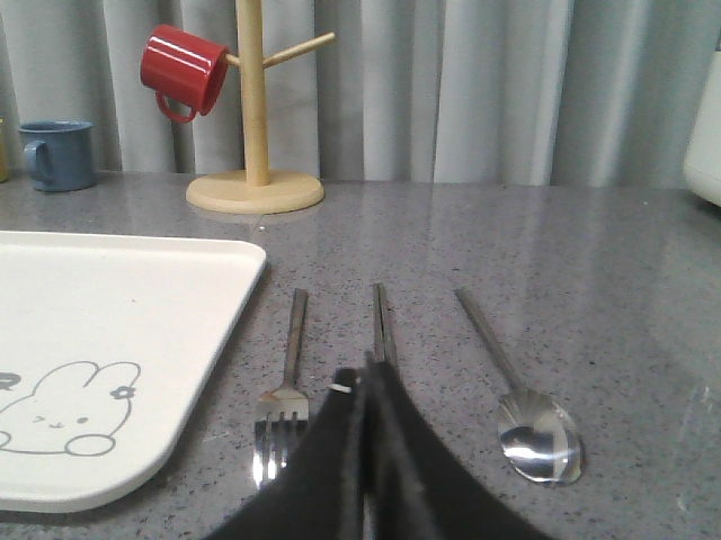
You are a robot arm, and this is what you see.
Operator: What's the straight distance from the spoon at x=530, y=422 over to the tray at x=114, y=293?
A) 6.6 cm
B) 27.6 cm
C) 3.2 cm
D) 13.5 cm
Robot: B
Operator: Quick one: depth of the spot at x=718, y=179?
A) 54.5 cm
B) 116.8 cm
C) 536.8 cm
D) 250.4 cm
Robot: A
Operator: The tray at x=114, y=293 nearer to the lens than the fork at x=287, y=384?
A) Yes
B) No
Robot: B
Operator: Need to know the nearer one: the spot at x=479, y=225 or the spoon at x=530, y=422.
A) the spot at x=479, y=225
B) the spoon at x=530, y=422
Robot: B
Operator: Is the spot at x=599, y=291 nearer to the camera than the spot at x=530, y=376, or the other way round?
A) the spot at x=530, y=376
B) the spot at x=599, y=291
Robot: A
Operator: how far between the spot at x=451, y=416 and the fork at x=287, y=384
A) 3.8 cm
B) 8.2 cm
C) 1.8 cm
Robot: B
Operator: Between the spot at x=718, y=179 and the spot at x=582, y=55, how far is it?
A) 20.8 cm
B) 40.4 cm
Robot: A
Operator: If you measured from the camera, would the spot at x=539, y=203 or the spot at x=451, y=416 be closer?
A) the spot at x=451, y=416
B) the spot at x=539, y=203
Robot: A
